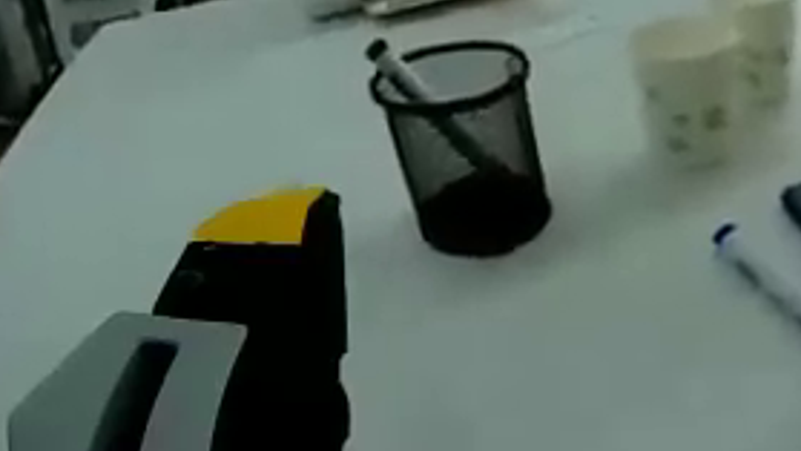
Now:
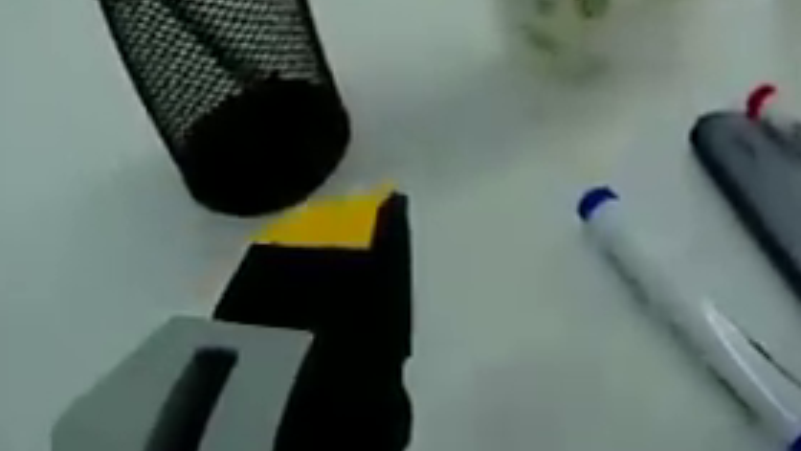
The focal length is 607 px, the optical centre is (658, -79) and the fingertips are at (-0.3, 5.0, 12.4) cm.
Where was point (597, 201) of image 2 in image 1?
[726, 232]
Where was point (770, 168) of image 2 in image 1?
out of view
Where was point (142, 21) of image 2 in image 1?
[415, 132]
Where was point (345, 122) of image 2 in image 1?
[548, 199]
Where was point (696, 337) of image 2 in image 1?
[787, 301]
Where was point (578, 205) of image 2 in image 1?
[713, 235]
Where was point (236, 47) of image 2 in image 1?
[486, 154]
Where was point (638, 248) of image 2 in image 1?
[754, 256]
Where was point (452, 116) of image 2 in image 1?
[620, 193]
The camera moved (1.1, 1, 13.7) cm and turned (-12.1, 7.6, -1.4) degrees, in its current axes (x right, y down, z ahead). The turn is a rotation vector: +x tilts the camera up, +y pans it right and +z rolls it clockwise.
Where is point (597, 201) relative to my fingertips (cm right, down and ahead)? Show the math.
Match in image 1: (726, 232)
Lens distortion: too large to triangulate
Depth by eye ≈ 17.1 cm
Right of the camera ≈ -1.9 cm
Down from the camera ≈ 8.6 cm
Offset = (right, down, depth) - fingertips = (-1.9, 8.6, 17.1) - (-0.3, 5.0, 12.4) = (-1.6, 3.6, 4.7) cm
Is that point where the fingertips would close? no
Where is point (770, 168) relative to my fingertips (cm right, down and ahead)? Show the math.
Match in image 1: out of view, so can't triangulate
Depth by eye ≈ 18.2 cm
Right of the camera ≈ 3.6 cm
Down from the camera ≈ 7.9 cm
Offset = (right, down, depth) - fingertips = (3.6, 7.9, 18.2) - (-0.3, 5.0, 12.4) = (3.9, 2.9, 5.8) cm
Is that point where the fingertips would close? no
